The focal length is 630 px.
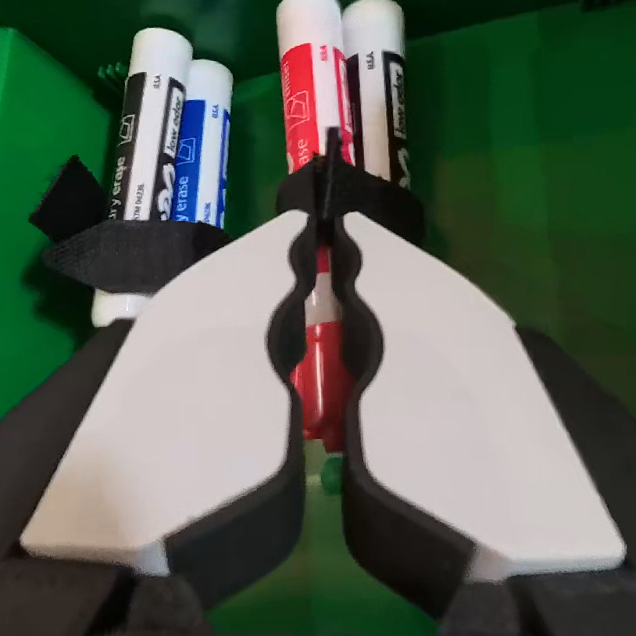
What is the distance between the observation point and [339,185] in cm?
14.2

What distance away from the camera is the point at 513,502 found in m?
0.073

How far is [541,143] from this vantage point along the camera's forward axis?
0.556 feet

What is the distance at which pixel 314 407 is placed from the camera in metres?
0.143

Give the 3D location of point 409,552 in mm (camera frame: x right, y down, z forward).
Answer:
(10, 26, 74)

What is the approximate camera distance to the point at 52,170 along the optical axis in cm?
20.8

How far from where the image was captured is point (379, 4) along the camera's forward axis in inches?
6.70

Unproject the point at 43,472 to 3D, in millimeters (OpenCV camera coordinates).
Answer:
(-31, 17, 75)

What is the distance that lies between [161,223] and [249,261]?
74 mm

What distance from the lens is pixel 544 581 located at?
0.216ft

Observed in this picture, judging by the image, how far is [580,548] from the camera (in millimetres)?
68
